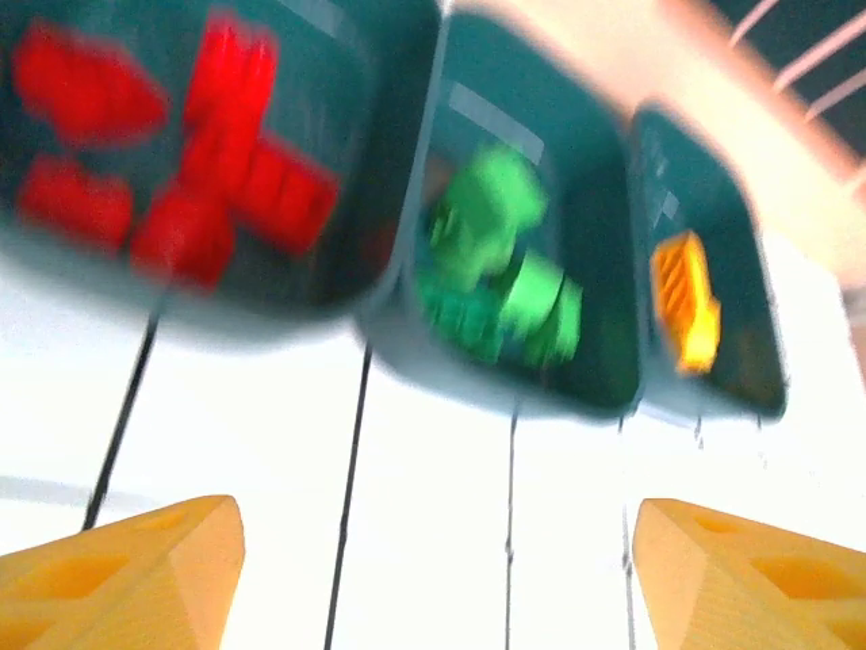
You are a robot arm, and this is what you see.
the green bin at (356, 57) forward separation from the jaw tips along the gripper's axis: 298 mm
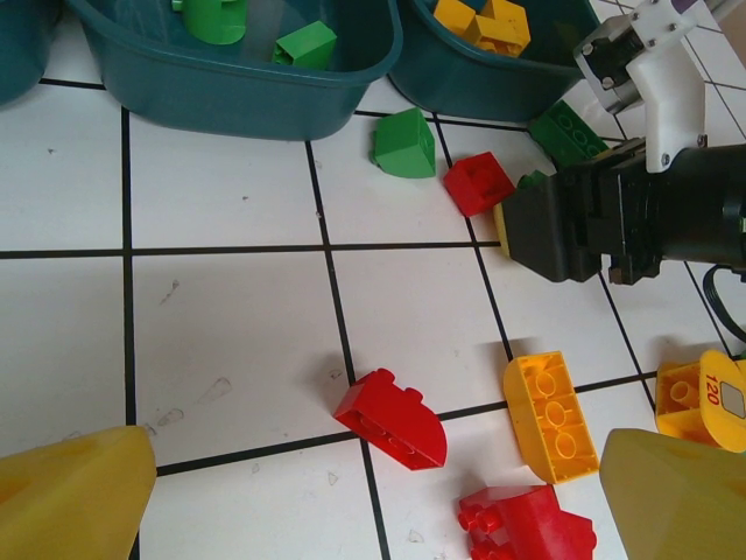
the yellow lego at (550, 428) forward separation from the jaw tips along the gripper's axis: 113 mm
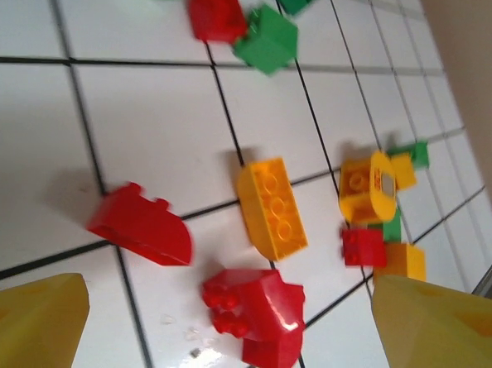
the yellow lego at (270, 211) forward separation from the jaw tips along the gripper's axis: 110 mm
